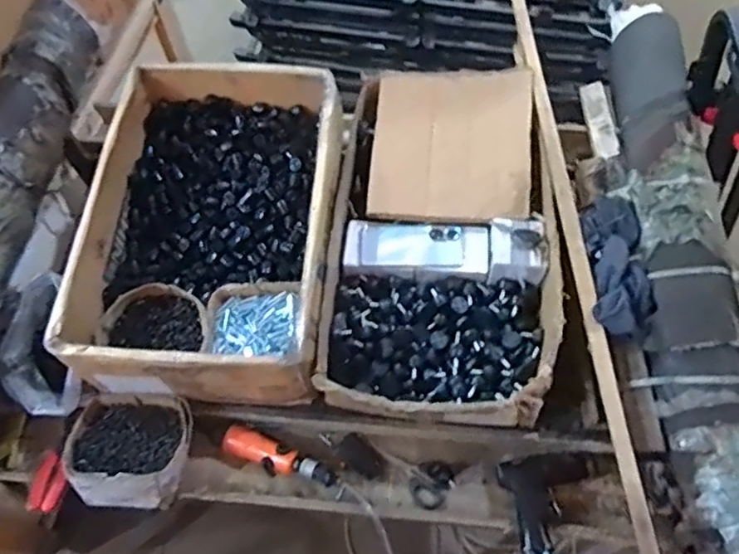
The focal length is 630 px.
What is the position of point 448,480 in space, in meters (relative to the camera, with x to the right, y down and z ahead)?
(0.118, 0.304, 0.935)

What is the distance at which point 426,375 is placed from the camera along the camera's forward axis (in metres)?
0.921

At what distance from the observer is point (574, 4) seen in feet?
6.889

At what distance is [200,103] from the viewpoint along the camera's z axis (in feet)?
3.626

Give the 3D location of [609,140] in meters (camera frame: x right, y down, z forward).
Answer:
(0.393, -0.224, 1.030)

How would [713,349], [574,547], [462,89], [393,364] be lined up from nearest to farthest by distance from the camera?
1. [713,349]
2. [393,364]
3. [462,89]
4. [574,547]

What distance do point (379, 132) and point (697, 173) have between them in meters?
0.492

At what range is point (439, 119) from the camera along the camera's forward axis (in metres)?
1.051

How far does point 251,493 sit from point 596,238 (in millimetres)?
624

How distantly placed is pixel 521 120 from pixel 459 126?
101 millimetres

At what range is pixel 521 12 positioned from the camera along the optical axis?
111.6 centimetres

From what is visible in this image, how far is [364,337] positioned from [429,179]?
287mm

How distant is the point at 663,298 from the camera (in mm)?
824

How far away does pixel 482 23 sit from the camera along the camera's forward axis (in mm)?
1650

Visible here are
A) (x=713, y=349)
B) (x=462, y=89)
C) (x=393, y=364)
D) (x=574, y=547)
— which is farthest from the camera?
(x=574, y=547)

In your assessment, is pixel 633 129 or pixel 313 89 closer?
pixel 633 129

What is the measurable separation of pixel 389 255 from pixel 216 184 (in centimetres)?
32.7

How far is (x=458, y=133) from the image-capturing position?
1.037 metres

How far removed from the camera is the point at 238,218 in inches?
41.05

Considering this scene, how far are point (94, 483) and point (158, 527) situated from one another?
29.24 inches

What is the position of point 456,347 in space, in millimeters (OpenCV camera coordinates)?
(129, 106, 936)

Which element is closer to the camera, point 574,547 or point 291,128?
point 291,128

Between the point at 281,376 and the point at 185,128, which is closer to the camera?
the point at 281,376
